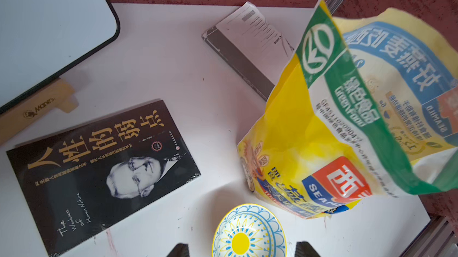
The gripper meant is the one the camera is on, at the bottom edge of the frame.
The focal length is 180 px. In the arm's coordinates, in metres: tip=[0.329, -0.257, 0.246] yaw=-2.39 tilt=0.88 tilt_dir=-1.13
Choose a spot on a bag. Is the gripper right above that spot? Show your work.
Bag: pixel (380, 119)
Spot straight below the gripper: (192, 229)
Error right in the image ≈ 0.081 m
Error up in the image ≈ 0.069 m
Image right, in the arm's axes = (cos(yaw), sin(yaw)) = (cos(-2.39), sin(-2.39)) = (-0.731, -0.683)
Image up, in the arm's axes = (-sin(yaw), cos(yaw)) = (0.683, -0.731)
Move = error right × image right + error up × image up = 0.081 × (-0.731, -0.683) + 0.069 × (0.683, -0.731) = (-0.012, -0.106) m
New position = tip + move = (0.329, -0.257) + (-0.012, -0.106) = (0.317, -0.363) m
Length of the move = √((-0.012)² + (-0.106)²) = 0.107 m
Lined up (within 0.02 m)? 0.107 ≥ 0.02, so no
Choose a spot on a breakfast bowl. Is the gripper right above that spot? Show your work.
Breakfast bowl: pixel (248, 245)
Spot straight below the gripper: (192, 229)
Error right in the image ≈ 0.095 m
Error up in the image ≈ -0.026 m
Image right, in the arm's axes = (cos(yaw), sin(yaw)) = (cos(-2.39), sin(-2.39)) = (-0.731, -0.683)
Image up, in the arm's axes = (-sin(yaw), cos(yaw)) = (0.683, -0.731)
Move = error right × image right + error up × image up = 0.095 × (-0.731, -0.683) + (-0.026) × (0.683, -0.731) = (-0.087, -0.046) m
New position = tip + move = (0.329, -0.257) + (-0.087, -0.046) = (0.242, -0.303) m
Length of the move = √((-0.087)² + (-0.046)²) = 0.098 m
Lined up (within 0.02 m)? 0.098 ≥ 0.02, so no
